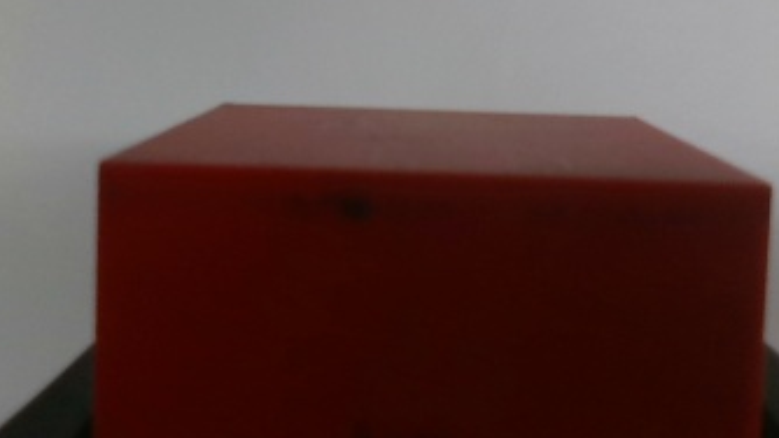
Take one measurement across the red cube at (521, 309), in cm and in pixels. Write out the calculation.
Actual size ≈ 5.2 cm
Opposite edges: (96, 309), (761, 309)
Apparent size = 761 − 96 = 665 px
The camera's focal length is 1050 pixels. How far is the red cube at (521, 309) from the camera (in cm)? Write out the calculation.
Distance = focal length × actual size ÷ apparent size = 1050 × 5.2 ÷ 665 = 8.2 cm
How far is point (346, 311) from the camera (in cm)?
7.9
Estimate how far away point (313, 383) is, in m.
0.080
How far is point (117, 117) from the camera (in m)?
0.180
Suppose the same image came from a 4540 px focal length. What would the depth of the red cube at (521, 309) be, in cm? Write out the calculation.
Distance = focal length × actual size ÷ apparent size = 4540 × 5.2 ÷ 665 = 35.5 cm
